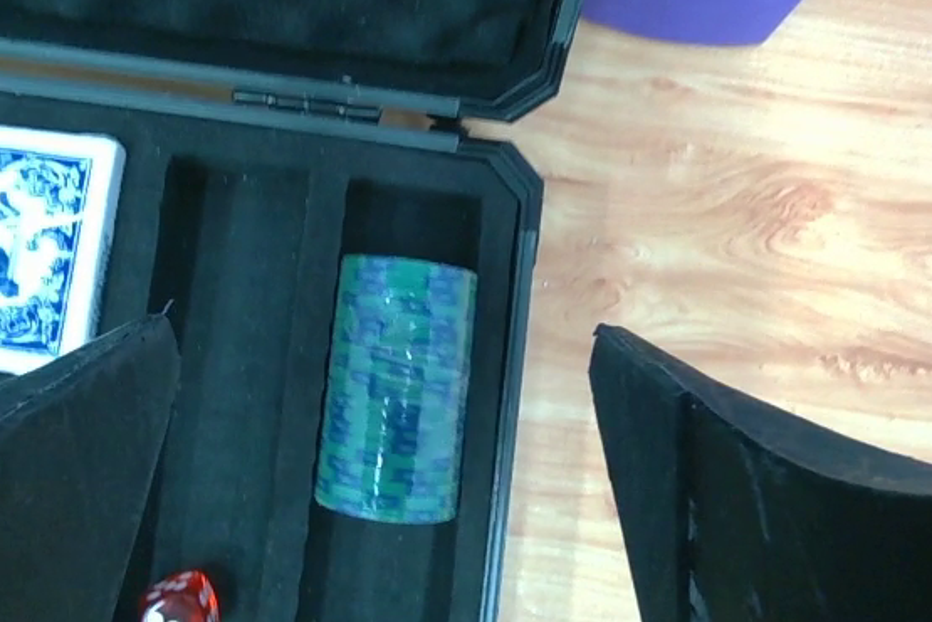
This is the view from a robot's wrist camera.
length the green chip roll please 69 mm
What gripper opening do I need for the green chip roll? 38 mm
Give the depth of the green chip roll relative to the camera. 189 mm
